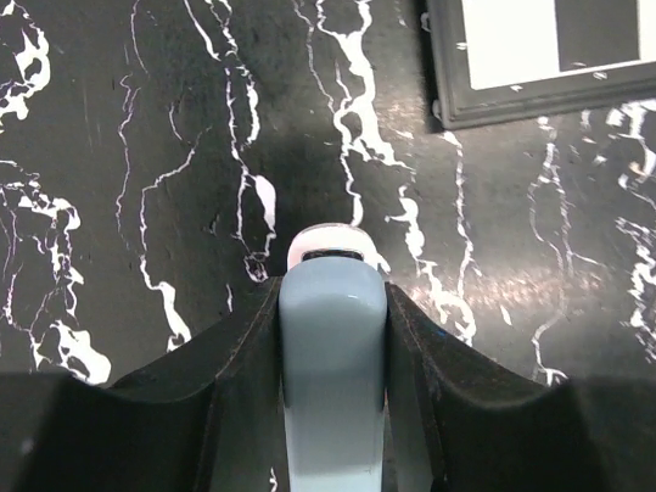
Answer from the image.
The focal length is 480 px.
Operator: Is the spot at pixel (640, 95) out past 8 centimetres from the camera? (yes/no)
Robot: yes
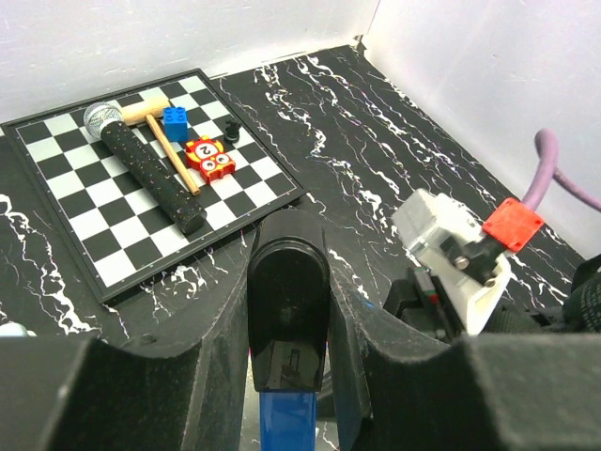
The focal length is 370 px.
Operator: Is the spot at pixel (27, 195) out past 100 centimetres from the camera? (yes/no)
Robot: no
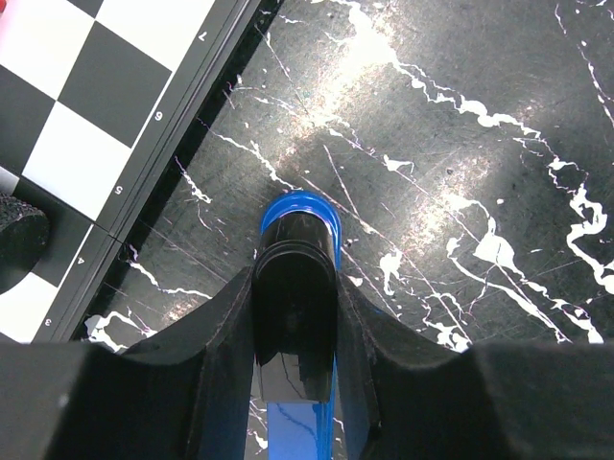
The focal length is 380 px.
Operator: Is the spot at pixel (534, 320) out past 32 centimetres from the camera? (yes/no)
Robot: no
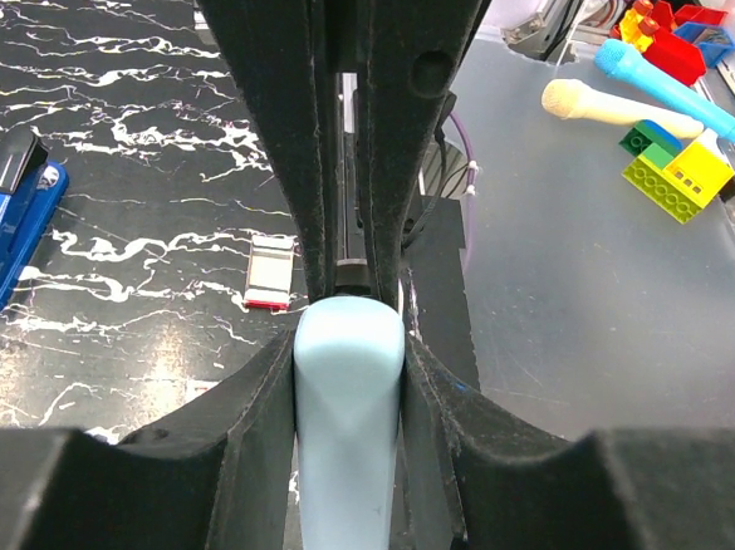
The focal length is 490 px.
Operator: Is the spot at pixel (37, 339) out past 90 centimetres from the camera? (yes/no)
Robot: no
